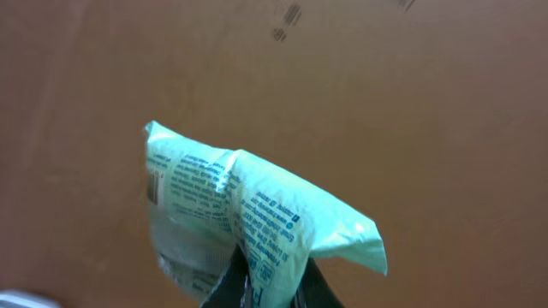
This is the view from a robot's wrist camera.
Relative to the camera, the spot at (224, 79) sits at a depth of 12.9 in.
Relative to the camera, the spot at (257, 140) sits at a depth of 13.8 in.
The spot at (517, 139) appears at a camera distance of 14.4 in.
The vector from the spot at (517, 139) to the spot at (257, 140) has a length of 13.6 in.
Measured point to point, the spot at (103, 132) and the spot at (44, 13) are 5.4 in apart.
